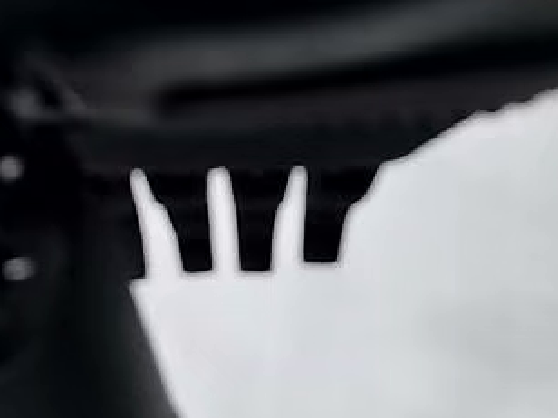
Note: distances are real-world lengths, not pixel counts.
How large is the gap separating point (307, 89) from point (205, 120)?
14 mm

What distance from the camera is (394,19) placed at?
0.194 ft

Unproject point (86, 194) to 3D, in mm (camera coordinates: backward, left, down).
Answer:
(-84, 30, -2)

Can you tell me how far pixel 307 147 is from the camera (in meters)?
0.080

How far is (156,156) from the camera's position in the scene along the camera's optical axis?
3.18 inches

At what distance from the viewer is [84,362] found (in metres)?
0.080

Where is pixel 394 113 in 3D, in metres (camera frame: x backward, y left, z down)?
(-0.070, -0.014, -0.012)

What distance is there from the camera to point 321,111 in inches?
2.73

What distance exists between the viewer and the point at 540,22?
0.059 m

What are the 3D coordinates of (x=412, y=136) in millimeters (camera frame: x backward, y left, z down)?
(-78, -18, -10)

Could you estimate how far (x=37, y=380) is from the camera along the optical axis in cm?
7.2

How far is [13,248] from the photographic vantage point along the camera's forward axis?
2.87 inches

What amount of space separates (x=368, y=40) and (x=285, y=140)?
2.0cm

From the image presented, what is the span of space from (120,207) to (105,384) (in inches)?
1.39

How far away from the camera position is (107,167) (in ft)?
0.276
